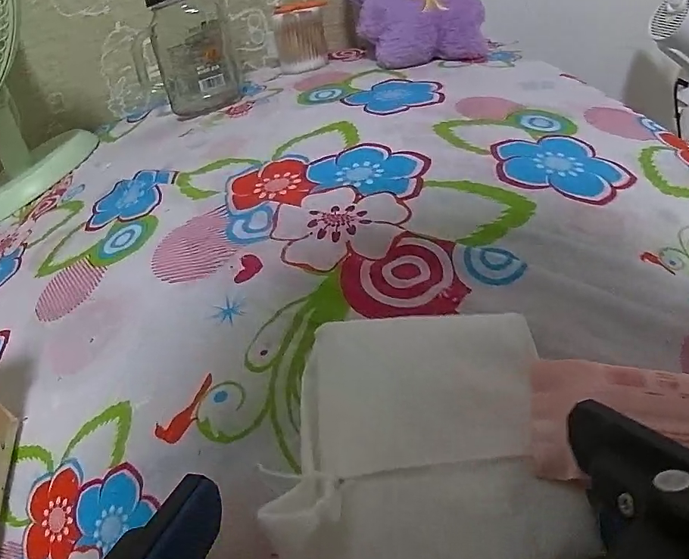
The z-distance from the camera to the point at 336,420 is 11 cm.
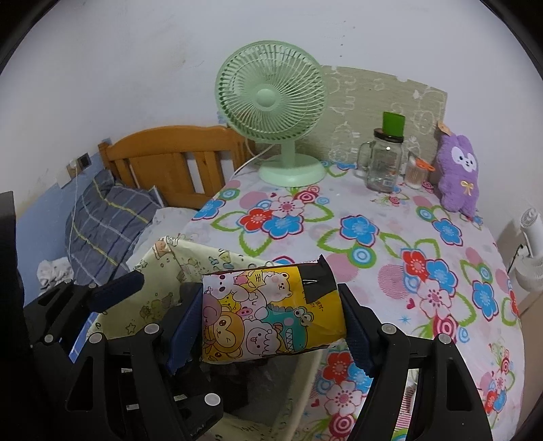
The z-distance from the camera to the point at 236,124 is 38 cm.
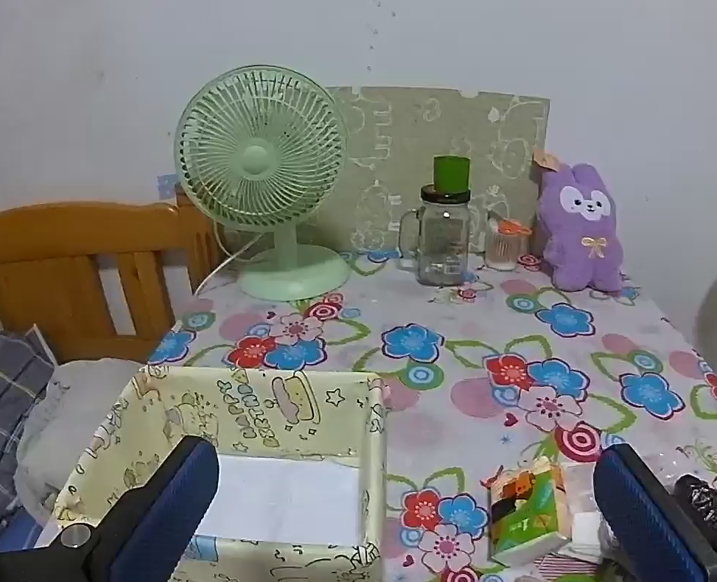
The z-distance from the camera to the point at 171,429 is 35 cm.
